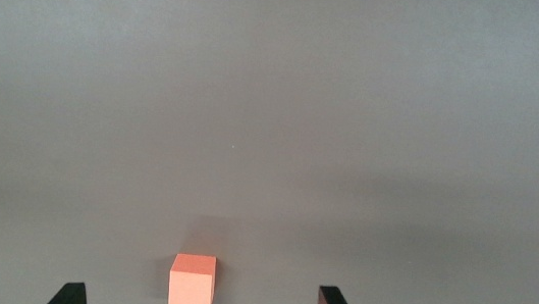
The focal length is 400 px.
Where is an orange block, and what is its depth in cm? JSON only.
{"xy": [192, 283], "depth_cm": 55.9}
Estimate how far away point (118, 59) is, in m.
0.557
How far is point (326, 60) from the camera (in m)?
0.546
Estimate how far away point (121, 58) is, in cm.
55.7
